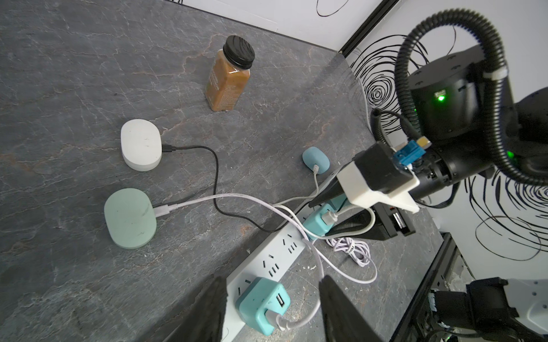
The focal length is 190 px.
how wide is the black cap at [238, 51], more than 64 mm? Reply YES or NO. Answer: NO.
Camera-to-long white power strip at [276, 253] range? Answer: 262 mm.
